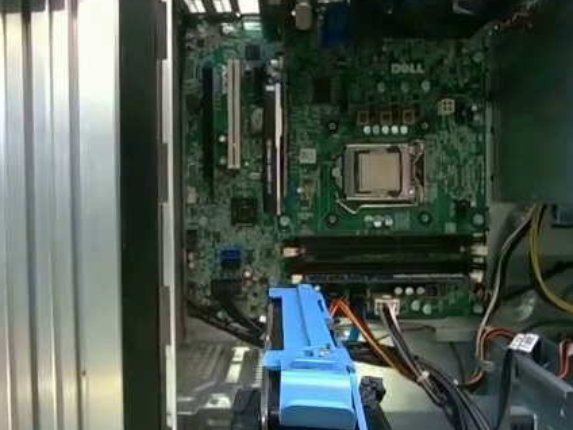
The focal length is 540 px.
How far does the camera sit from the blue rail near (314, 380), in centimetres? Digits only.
13
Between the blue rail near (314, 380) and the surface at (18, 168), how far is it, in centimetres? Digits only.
40
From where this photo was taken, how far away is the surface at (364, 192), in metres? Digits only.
0.43
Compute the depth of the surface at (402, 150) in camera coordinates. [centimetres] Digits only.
43
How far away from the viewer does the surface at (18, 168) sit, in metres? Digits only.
0.45
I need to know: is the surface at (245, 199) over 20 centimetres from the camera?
yes
